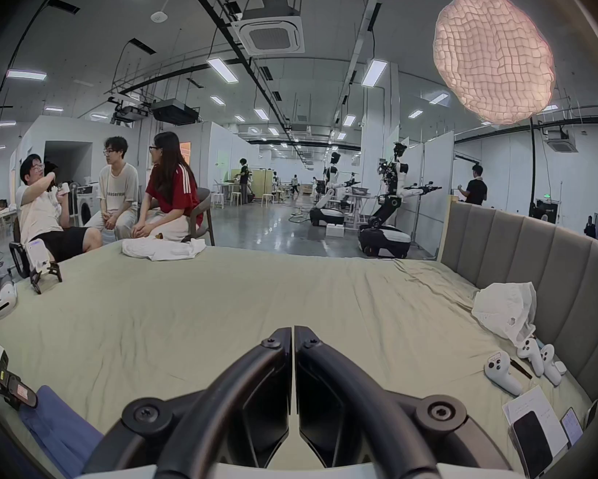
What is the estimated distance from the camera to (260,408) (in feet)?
0.201

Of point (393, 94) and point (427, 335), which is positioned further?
point (393, 94)

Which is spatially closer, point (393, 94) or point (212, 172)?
point (393, 94)

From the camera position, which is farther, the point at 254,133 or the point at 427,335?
the point at 254,133

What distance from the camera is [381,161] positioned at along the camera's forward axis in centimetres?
524.8

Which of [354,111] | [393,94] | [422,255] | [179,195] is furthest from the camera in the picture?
[354,111]

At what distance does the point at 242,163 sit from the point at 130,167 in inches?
222.92

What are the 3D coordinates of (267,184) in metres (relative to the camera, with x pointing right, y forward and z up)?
(-1.074, 6.857, 1.872)

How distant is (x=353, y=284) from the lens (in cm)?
73.1

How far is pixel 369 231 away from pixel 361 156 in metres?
3.795

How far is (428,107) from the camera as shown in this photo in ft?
17.089

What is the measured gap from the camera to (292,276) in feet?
2.513

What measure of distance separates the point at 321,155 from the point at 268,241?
4.979 m

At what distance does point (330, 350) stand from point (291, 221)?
4.444m

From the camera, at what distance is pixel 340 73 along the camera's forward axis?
500.0cm

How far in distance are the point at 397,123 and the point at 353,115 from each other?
1.582 m

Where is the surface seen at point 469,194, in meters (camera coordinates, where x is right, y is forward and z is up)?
(3.216, 2.989, 0.853)

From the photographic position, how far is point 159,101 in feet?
15.027

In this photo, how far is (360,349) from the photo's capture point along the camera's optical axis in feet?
1.353

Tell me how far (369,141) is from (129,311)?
244.84 inches

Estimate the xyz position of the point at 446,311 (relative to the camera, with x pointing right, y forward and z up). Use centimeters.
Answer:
(47.7, 53.2, -23.3)

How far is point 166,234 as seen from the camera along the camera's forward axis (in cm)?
114.8

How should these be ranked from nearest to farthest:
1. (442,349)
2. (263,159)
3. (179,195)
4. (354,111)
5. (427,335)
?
1. (442,349)
2. (427,335)
3. (179,195)
4. (354,111)
5. (263,159)
